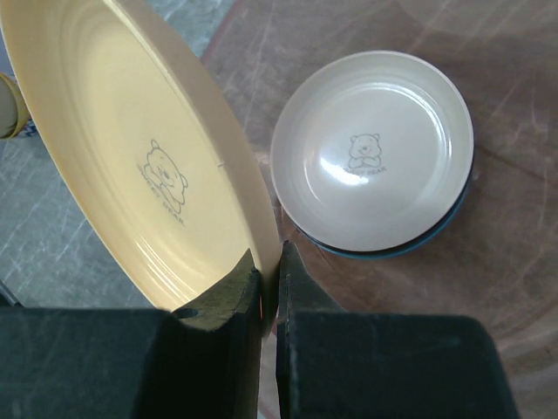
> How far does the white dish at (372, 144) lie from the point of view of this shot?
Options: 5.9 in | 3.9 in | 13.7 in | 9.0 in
13.7 in
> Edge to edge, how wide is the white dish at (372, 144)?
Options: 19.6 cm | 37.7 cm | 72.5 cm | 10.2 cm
19.6 cm
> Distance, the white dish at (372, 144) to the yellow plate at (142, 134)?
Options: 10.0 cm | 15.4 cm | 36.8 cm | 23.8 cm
23.8 cm
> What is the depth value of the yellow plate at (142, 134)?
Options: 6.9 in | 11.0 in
6.9 in
